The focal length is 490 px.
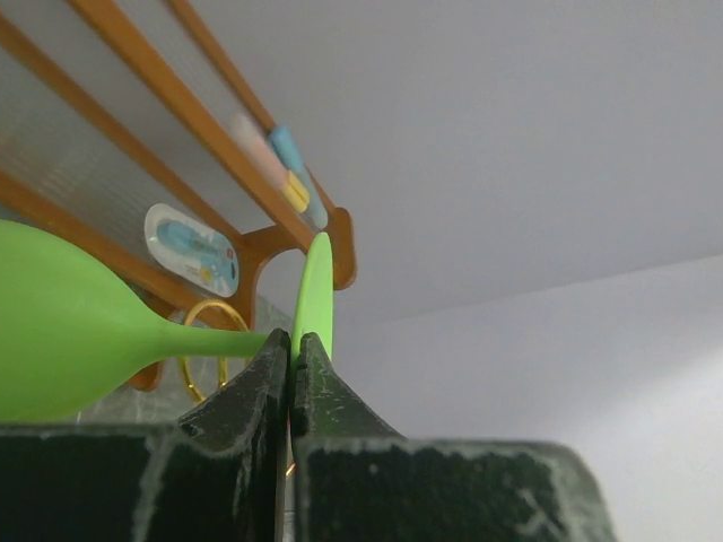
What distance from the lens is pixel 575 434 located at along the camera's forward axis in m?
0.94

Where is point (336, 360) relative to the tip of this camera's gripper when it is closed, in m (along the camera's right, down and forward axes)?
(-0.042, 0.194, 1.005)

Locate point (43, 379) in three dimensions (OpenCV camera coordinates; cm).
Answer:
(-9.3, 3.2, 13.3)

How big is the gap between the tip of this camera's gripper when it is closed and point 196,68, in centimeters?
27.5

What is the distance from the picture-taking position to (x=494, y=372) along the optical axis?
1.03m

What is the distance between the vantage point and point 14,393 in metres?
0.13

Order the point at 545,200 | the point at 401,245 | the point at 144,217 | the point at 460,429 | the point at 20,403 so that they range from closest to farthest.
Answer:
the point at 20,403 → the point at 144,217 → the point at 545,200 → the point at 401,245 → the point at 460,429

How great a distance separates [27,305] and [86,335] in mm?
18

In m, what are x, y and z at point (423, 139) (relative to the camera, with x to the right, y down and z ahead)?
(0.078, -0.170, 0.638)

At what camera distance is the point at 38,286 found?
0.13m

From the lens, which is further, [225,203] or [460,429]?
[460,429]

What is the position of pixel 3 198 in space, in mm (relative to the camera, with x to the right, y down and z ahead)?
(-247, -51, 314)

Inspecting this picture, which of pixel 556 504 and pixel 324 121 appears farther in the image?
pixel 324 121

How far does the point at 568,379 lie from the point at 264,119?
2.644 feet

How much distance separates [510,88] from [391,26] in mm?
169

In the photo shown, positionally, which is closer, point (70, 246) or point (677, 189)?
point (70, 246)

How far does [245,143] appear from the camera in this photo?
377 mm

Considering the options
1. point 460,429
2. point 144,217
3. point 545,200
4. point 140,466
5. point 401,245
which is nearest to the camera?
point 140,466

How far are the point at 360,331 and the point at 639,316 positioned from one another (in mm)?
570

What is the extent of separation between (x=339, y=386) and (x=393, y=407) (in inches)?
39.72

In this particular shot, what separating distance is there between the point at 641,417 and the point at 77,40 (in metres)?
1.02

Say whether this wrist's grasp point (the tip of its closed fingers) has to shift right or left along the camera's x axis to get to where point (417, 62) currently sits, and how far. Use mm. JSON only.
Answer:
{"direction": "right", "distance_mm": 79}

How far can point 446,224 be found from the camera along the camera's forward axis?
0.82 metres

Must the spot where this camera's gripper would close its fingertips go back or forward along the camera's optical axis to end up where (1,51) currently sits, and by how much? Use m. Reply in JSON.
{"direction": "forward", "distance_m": 0.196}

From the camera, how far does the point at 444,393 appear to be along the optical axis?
1041 mm

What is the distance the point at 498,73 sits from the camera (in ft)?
1.83

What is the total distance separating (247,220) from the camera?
648 mm
